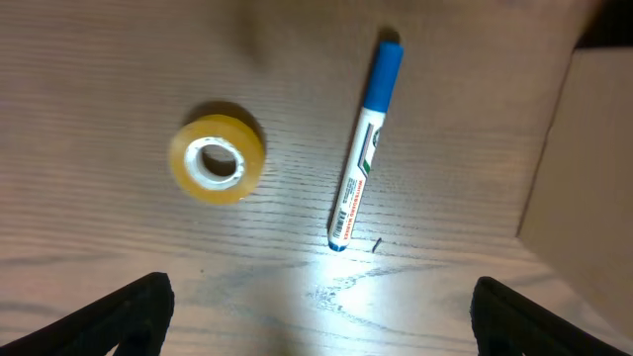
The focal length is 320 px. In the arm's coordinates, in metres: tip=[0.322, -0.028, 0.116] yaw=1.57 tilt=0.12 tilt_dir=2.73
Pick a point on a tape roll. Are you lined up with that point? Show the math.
Tape roll: at (216, 130)
Going straight down, the gripper lands at: (309, 163)
Gap right in the image ≈ -0.055 m
Gap up in the image ≈ 0.026 m
Image right, in the arm's axes = (cos(yaw), sin(yaw)) = (cos(1.57), sin(1.57)) = (0.001, 1.000)
Image up, in the arm's axes = (-sin(yaw), cos(yaw)) = (-1.000, 0.001)
Move = gap right · image right + gap up · image up = -0.055 · (0.001, 1.000) + 0.026 · (-1.000, 0.001) = (-0.026, -0.055) m
Goal = tip + move = (0.322, -0.028) + (-0.026, -0.055) = (0.296, -0.083) m
Length of the move = √((-0.026)² + (-0.055)²) = 0.061 m
Lined up (within 0.02 m)? 0.061 ≥ 0.02, so no
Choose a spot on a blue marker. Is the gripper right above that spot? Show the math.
Blue marker: at (386, 68)
Going straight down, the gripper lands at: (309, 163)
Gap right in the image ≈ 0.043 m
Gap up in the image ≈ 0.061 m
Image right, in the arm's axes = (cos(yaw), sin(yaw)) = (cos(1.57), sin(1.57)) = (0.001, 1.000)
Image up, in the arm's axes = (-sin(yaw), cos(yaw)) = (-1.000, 0.001)
Move = gap right · image right + gap up · image up = 0.043 · (0.001, 1.000) + 0.061 · (-1.000, 0.001) = (-0.061, 0.043) m
Goal = tip + move = (0.322, -0.028) + (-0.061, 0.043) = (0.261, 0.015) m
Length of the move = √((-0.061)² + 0.043²) = 0.075 m
Lined up (within 0.02 m)? 0.075 ≥ 0.02, so no
